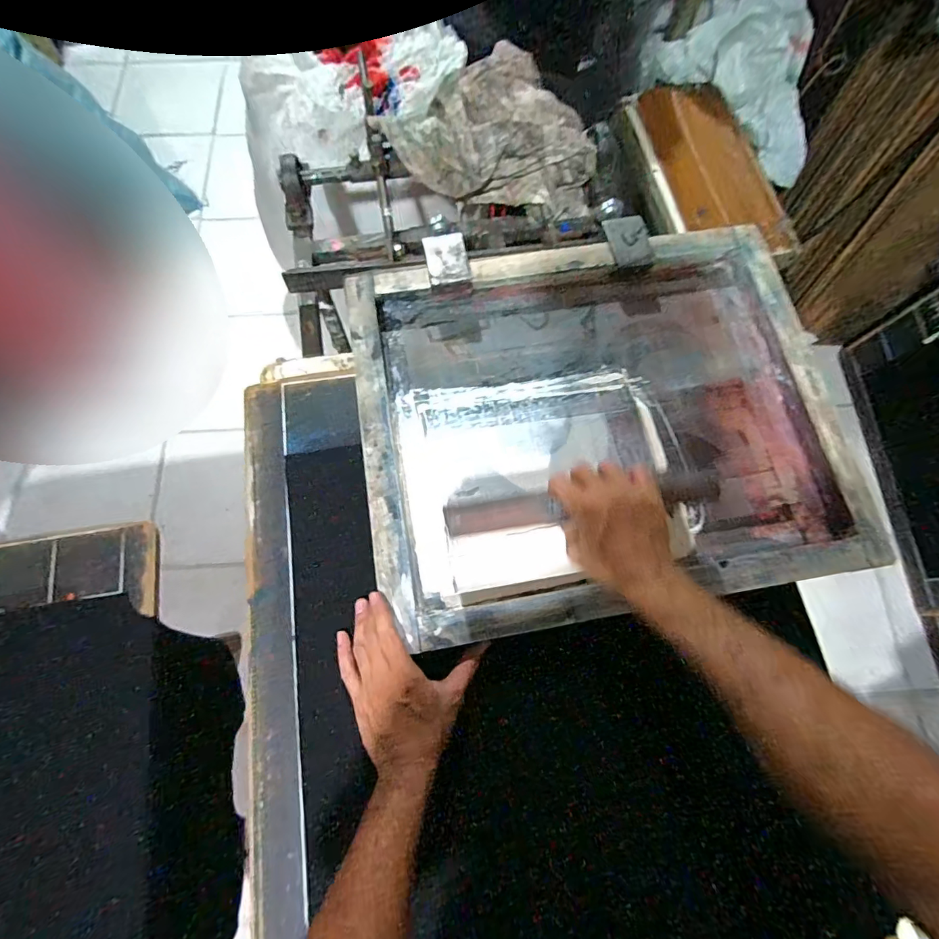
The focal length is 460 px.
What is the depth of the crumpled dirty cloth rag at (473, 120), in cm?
67.1
